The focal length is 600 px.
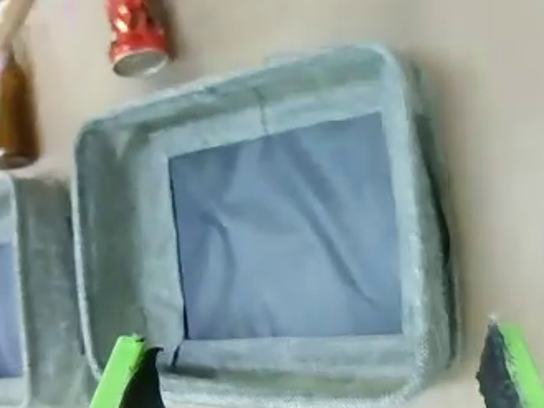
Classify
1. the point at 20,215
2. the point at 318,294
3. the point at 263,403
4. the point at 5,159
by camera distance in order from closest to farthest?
1. the point at 263,403
2. the point at 318,294
3. the point at 20,215
4. the point at 5,159

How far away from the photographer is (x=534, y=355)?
0.368 m

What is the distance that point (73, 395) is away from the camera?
0.514 meters

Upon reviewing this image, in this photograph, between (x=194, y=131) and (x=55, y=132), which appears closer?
(x=194, y=131)

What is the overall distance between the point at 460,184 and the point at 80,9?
0.454 metres

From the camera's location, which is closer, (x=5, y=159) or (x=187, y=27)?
(x=187, y=27)

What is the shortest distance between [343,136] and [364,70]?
6.4cm

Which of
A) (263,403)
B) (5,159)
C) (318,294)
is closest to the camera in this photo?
(263,403)

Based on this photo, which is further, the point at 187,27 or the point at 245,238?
the point at 187,27

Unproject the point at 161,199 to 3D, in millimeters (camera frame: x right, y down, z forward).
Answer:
(-99, -4, 528)

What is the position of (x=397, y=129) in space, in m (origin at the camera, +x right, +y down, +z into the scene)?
(0.078, -0.046, 0.364)

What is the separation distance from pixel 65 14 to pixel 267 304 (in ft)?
1.340

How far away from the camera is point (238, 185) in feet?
1.601

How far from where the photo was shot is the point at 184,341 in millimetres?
512

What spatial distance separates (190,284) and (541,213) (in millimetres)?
293

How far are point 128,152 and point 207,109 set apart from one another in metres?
0.099

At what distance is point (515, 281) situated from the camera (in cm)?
37.8

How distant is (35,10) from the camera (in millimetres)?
666

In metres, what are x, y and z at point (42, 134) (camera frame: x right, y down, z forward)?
(-0.262, -0.077, 0.647)

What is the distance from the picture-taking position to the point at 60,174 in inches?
24.63

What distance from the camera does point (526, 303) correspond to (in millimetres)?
373

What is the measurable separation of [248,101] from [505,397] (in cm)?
37.0

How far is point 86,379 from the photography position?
52.1cm
